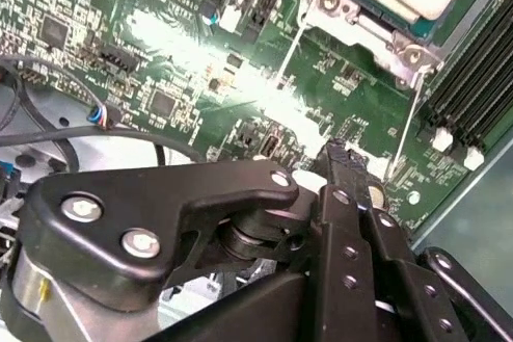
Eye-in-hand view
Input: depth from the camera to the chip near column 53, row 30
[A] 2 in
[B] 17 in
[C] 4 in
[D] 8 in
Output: D
